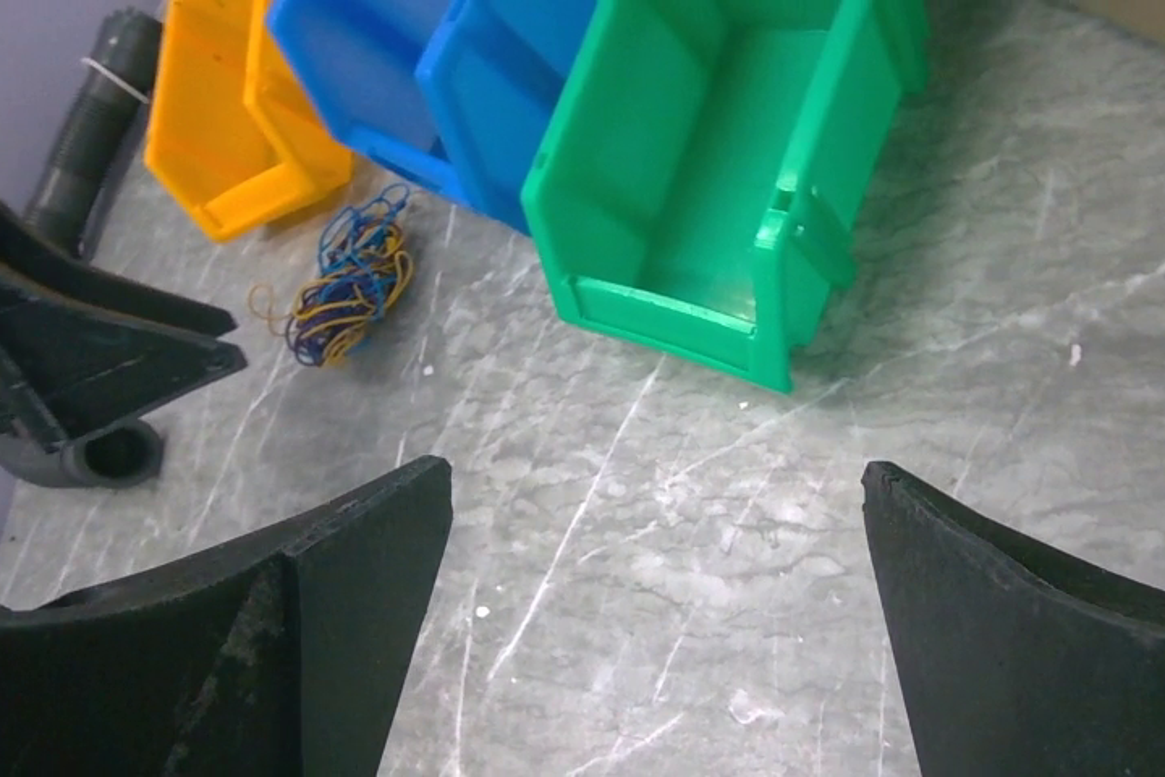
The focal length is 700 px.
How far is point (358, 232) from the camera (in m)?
0.432
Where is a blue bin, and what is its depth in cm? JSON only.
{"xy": [499, 57], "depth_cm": 30.3}
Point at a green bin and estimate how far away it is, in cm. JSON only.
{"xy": [709, 154], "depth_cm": 34.4}
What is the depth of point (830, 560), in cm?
27.7
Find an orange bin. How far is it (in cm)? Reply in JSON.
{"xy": [212, 120], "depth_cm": 50.8}
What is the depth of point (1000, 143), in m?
0.280
